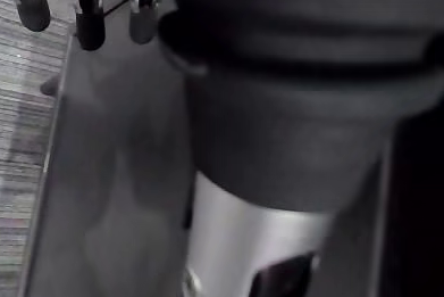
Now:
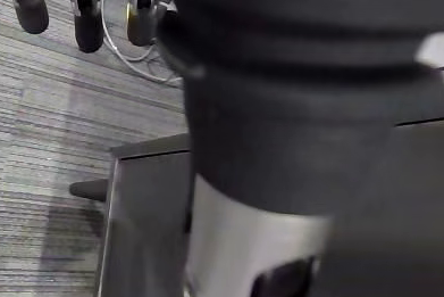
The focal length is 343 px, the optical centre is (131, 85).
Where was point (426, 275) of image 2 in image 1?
hidden
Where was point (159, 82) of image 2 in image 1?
out of view
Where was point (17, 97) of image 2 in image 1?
out of view
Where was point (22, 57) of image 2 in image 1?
out of view
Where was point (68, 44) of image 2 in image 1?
out of view
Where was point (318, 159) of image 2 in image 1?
on the gripper
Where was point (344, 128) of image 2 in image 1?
on the gripper
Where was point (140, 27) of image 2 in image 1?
on the gripper
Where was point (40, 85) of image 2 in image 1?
out of view
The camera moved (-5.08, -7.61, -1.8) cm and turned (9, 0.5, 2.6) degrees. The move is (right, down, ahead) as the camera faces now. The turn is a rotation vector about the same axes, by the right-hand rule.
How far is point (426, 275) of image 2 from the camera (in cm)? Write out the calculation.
In image 1: hidden, so can't triangulate
Depth: about 15.2 cm
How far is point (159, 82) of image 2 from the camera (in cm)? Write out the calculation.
In image 1: out of view, so can't triangulate
Depth: about 72.0 cm
